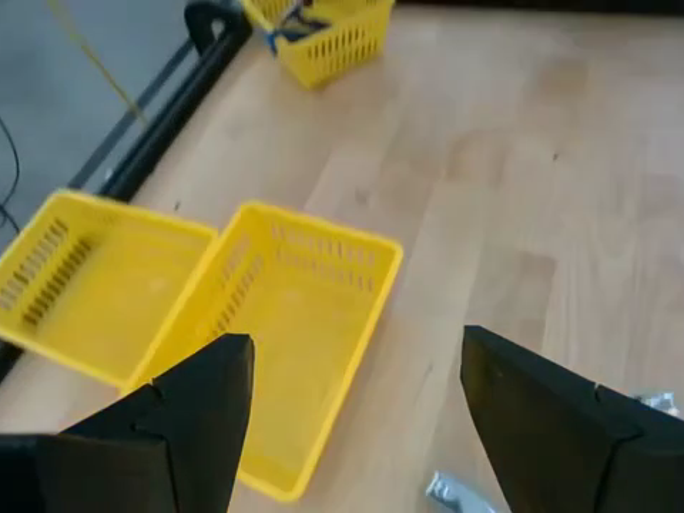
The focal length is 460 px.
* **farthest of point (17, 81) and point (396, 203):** point (17, 81)
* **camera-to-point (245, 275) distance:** 0.31 m
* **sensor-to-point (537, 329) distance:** 0.29 m
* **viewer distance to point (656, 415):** 0.07 m
